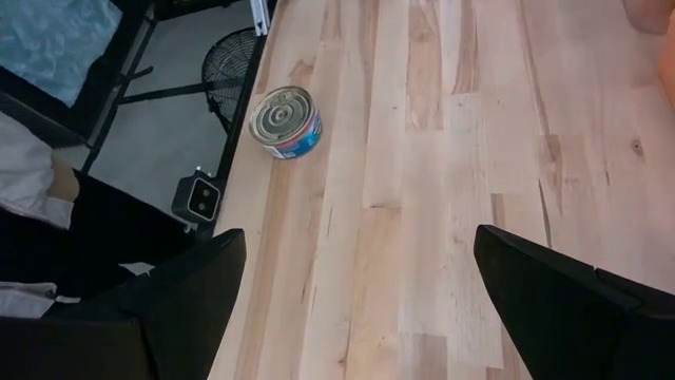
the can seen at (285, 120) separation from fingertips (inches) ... 13
